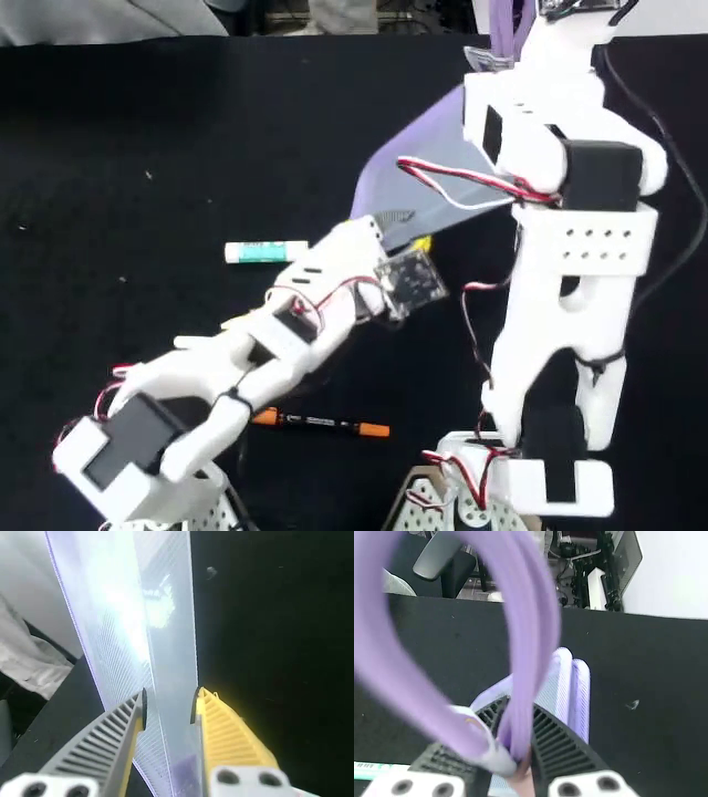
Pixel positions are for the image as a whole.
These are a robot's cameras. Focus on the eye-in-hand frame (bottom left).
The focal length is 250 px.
The camera is separated from the table near (276, 613) by 26.7 cm.
From where the picture was taken, the spot at pixel (110, 785) is about 7.9 cm away.
From the viewpoint of this photo, the spot at pixel (61, 631) is 153.7 cm away.
The camera is separated from the spot at pixel (324, 694) by 19.0 cm.
